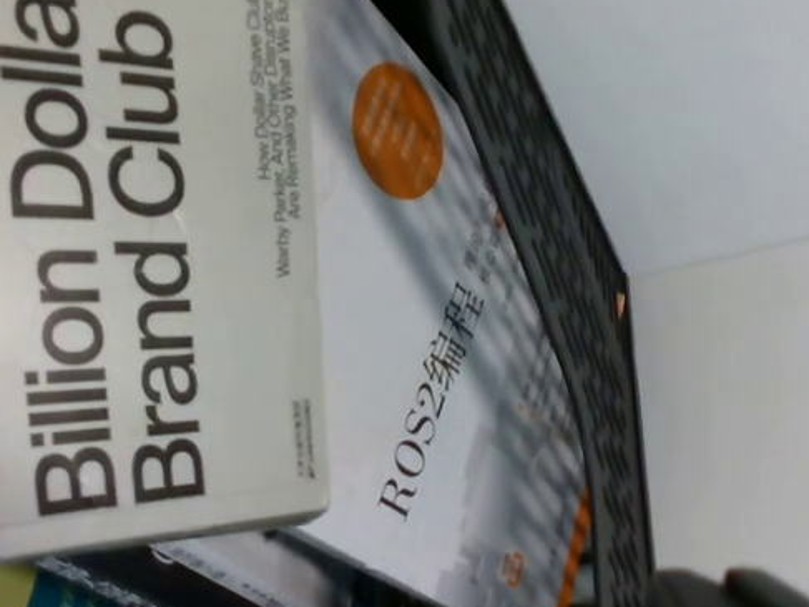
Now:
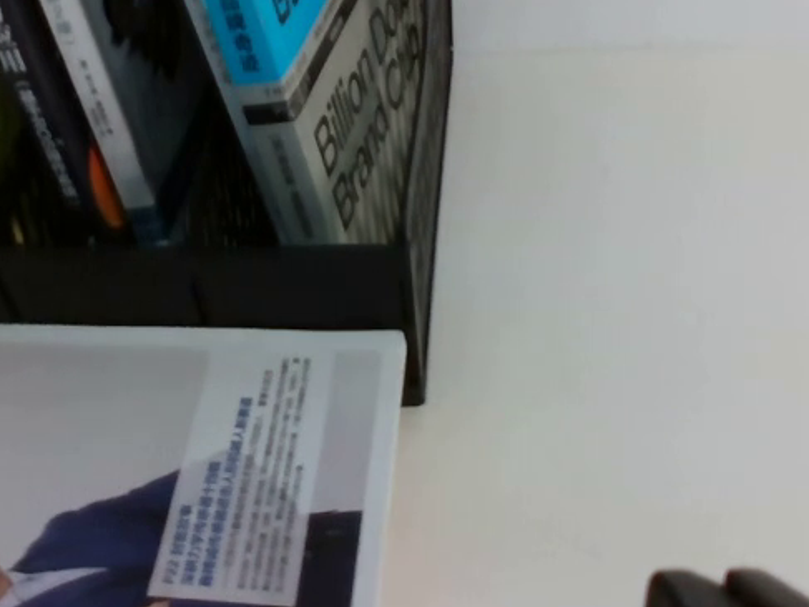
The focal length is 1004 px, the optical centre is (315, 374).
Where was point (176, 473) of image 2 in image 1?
out of view
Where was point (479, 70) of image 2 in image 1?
[660, 295]
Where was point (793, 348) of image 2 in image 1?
out of view
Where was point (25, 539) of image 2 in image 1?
out of view
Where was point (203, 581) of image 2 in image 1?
out of view
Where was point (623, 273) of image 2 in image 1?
out of view
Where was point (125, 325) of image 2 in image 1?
out of view
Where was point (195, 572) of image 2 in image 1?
out of view
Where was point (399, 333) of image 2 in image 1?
out of view
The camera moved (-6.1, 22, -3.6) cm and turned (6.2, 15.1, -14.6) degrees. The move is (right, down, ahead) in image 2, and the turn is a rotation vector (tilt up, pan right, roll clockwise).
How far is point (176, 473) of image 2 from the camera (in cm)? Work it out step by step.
Same point in image 1: out of view, so can't triangulate
Estimated depth ≈ 37.0 cm
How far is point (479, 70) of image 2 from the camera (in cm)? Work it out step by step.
Same point in image 1: (660, 295)
Lens distortion: small
Corrected for the turn = (660, 295) rotated by (-6.2, -15.1, 14.6) degrees = (380, 457)
Shift in y = 457 − 70 = 387 px
Pixels from centre = 457 − 374 = 83 px
Depth = (focal length × move down − pixels from centre × move ahead) / shift = (1004 × 22 − 83 × (-3.6)) / 387 = (22088 − (-298.8)) / 387 = 22386.8 / 387 = 57.8 cm
